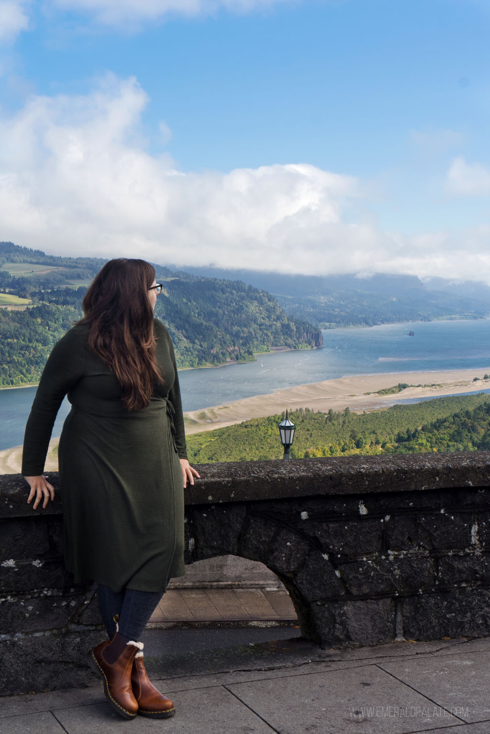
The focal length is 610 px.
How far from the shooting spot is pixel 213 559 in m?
8.77

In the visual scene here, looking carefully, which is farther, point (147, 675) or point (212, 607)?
point (212, 607)

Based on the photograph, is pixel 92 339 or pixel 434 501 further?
pixel 434 501

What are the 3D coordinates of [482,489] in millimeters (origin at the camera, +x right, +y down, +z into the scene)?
(1151, 596, 2951)

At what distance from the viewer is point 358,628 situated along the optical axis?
288 centimetres

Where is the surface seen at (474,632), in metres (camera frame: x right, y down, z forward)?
(1.12, 1.30, 2.96)

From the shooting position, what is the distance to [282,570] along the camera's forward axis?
9.18 feet

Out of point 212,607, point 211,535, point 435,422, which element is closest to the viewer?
point 211,535

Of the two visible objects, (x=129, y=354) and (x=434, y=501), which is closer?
(x=129, y=354)

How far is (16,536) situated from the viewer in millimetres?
2496

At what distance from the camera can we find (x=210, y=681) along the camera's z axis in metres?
2.54

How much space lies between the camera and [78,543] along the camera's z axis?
7.66ft

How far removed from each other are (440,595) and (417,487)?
1.86 ft

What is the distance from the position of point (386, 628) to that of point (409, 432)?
50.4 metres

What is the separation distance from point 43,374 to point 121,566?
0.78 m

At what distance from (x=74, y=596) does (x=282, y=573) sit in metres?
0.93

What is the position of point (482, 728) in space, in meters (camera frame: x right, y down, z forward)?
(0.81, 1.23, 2.06)

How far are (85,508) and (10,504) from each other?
36cm

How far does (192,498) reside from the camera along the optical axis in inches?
104

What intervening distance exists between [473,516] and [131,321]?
189 centimetres

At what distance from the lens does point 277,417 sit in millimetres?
69938

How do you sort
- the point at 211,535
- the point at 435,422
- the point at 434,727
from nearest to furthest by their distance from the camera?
1. the point at 434,727
2. the point at 211,535
3. the point at 435,422

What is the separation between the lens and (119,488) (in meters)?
2.26
